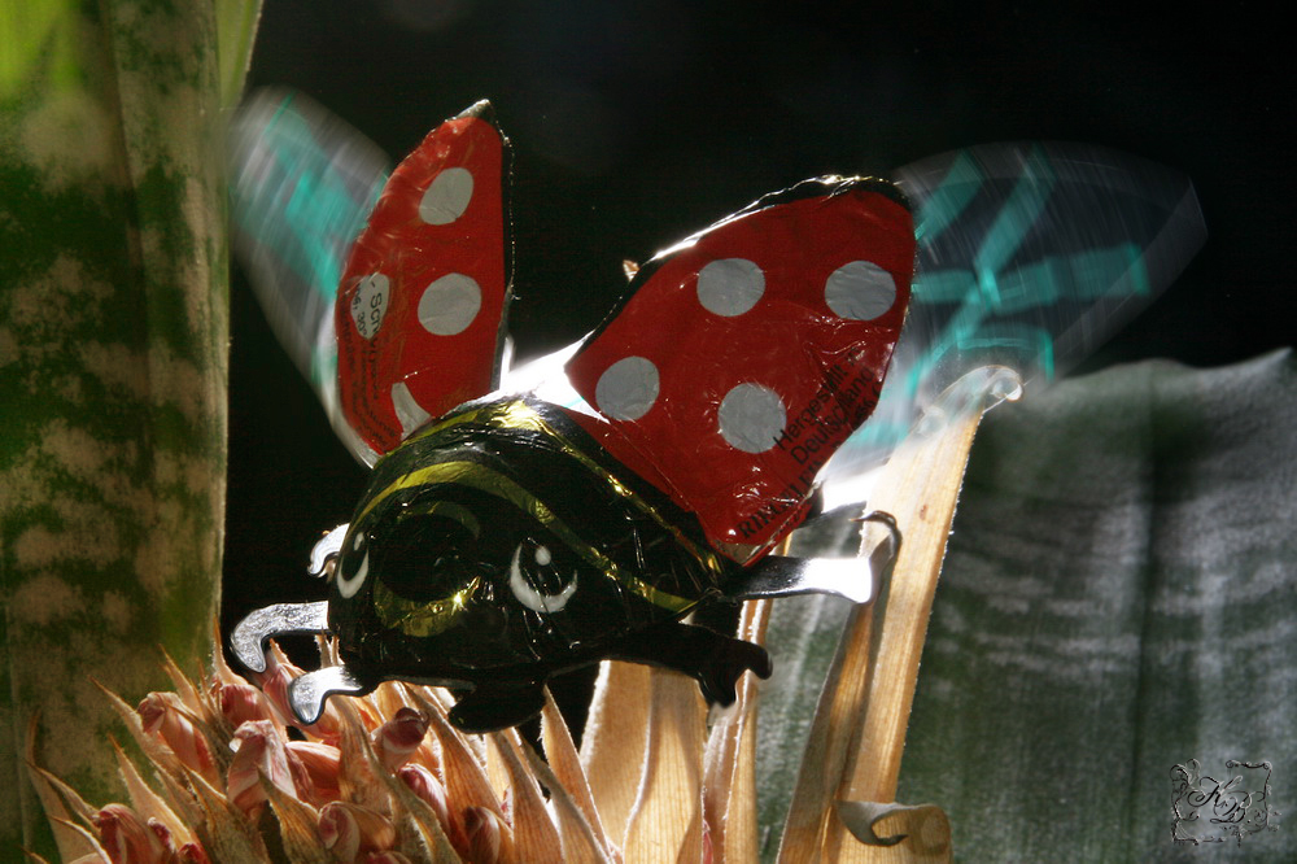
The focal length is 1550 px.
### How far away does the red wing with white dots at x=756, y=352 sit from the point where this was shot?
11.0 cm

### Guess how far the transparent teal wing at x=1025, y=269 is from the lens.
11.6 cm

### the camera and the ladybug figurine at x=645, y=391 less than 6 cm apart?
no

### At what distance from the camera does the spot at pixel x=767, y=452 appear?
11.0 cm

